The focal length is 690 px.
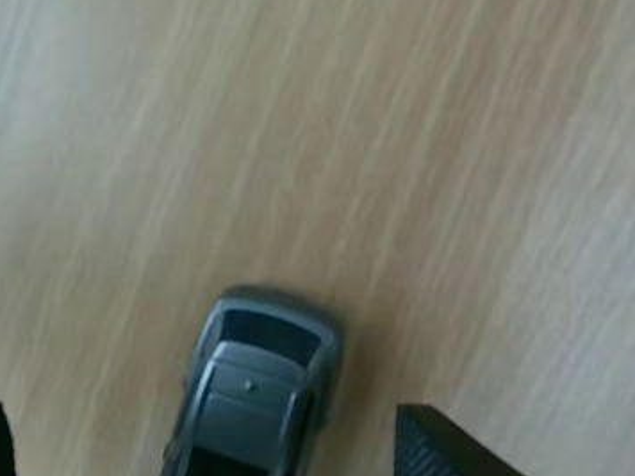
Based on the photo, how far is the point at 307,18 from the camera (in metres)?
0.131

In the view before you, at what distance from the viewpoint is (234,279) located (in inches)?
5.39

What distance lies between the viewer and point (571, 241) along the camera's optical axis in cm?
13.4

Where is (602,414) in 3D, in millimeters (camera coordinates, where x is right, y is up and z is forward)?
(55, -34, 137)

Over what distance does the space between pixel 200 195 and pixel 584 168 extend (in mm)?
73

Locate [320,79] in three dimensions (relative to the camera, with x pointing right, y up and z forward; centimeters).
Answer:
(0.0, 3.0, 13.2)

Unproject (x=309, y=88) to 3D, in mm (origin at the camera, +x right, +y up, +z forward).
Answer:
(-2, 29, 132)

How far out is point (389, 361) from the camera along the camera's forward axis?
0.138 meters

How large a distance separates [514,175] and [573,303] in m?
0.027

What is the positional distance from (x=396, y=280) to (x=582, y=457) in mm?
51

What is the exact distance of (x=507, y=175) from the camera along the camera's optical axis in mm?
133

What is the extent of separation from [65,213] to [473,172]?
0.081 metres

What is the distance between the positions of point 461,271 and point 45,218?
0.083 metres

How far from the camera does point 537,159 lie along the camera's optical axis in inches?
5.20

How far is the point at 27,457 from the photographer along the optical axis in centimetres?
14.3

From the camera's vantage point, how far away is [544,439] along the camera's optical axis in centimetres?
13.8

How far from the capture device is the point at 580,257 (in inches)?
5.27

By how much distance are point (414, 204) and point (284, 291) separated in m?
0.030
